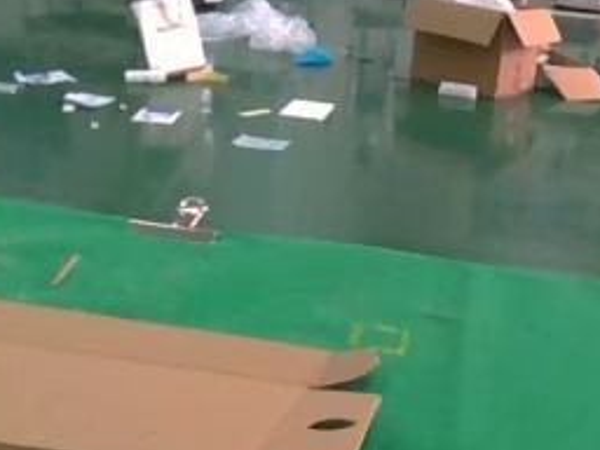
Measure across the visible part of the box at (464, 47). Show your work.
Real size ≈ 55.9 cm
Opposite edges: (414, 40), (537, 57)
Size in pixels = √((537 − 414)² + (57 − 40)²) = 124 px
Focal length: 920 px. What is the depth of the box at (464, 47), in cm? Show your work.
Distance = focal length × real size / size in pixels = 920 × 55.9 / 124 = 414.7 cm
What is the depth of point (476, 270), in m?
0.734
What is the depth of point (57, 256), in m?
0.686
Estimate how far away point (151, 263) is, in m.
0.690
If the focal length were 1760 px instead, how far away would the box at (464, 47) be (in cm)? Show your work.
Distance = focal length × real size / size in pixels = 1760 × 55.9 / 124 = 793.4 cm
